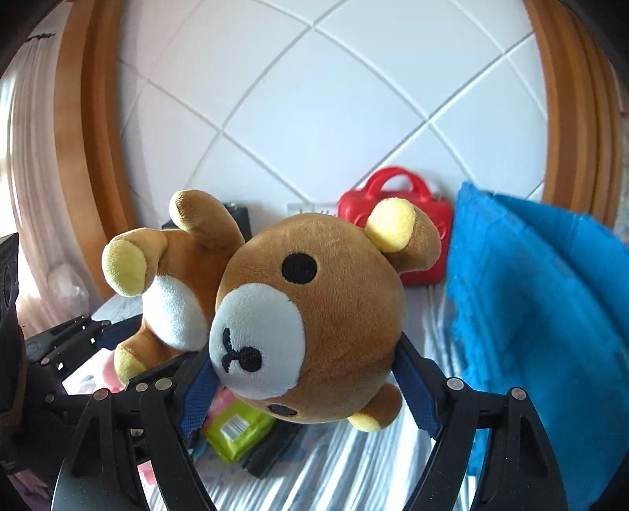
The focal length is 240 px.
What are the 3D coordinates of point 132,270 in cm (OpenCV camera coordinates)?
(-8.1, 0.1, 8.9)

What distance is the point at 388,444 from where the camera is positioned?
11.13 inches

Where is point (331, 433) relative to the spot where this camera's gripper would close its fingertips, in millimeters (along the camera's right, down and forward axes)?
(33, 219, 183)

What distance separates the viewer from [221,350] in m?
0.09

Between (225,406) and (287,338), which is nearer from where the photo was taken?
(287,338)

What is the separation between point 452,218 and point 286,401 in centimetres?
55.8

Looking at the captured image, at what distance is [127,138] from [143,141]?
0.336 ft

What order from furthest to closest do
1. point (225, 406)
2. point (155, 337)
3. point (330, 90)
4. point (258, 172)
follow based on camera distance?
point (258, 172), point (330, 90), point (225, 406), point (155, 337)

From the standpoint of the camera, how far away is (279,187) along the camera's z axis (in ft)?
2.26

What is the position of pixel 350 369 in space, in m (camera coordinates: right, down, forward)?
(0.016, 0.041, 0.091)

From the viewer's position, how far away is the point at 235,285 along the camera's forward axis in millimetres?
102

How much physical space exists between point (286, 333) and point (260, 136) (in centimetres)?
67.6

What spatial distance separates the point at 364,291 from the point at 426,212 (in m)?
0.49

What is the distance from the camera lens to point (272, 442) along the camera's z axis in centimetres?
28.5

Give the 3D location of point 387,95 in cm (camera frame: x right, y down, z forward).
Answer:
(20.8, -46.1, 50.1)

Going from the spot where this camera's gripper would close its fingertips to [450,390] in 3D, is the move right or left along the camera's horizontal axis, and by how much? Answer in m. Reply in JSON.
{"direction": "right", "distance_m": 0.050}

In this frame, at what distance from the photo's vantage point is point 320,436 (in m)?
0.31

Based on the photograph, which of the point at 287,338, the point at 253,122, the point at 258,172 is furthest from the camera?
the point at 258,172

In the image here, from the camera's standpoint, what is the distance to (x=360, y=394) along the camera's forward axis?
9.6 cm

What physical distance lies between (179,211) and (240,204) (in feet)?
2.19

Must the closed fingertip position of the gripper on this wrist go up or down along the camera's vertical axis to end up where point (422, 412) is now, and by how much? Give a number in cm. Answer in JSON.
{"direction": "down", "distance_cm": 1.8}

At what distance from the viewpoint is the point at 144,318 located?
130 millimetres

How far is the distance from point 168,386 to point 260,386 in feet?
0.12

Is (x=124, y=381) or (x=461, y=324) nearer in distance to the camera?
(x=124, y=381)

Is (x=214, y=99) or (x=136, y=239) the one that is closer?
(x=136, y=239)

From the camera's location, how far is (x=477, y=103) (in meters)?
0.45

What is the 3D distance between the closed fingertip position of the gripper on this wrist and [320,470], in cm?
28.6
